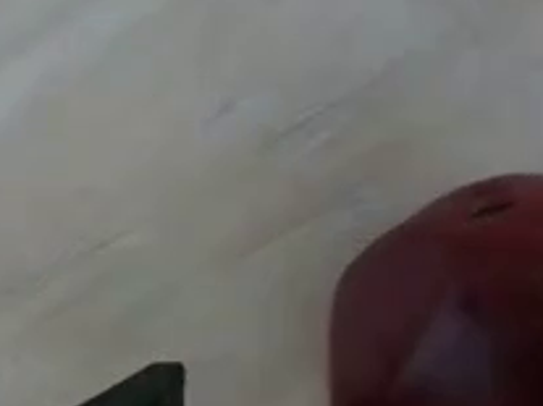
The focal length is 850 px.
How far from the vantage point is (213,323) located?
0.12 m

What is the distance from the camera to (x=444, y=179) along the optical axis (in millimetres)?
118

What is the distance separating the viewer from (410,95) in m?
0.12

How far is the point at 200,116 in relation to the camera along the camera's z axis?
4.67 inches

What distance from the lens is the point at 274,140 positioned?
0.389 ft

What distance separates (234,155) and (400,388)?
4.6 cm

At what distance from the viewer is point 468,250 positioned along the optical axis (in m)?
0.09

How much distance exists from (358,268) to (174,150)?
3.2 cm

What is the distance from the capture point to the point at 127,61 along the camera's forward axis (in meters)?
0.12

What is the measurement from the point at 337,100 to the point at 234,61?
15mm

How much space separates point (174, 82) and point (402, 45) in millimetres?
32

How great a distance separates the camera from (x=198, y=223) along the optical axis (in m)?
0.12

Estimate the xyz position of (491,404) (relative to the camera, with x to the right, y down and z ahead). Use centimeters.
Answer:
(2.1, 2.0, 8.0)

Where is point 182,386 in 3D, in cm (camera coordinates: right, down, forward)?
(-1.1, 2.2, 10.4)

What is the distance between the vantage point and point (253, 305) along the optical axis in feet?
0.39

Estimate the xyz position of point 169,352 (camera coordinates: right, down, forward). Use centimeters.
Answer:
(-1.4, 2.1, 12.0)
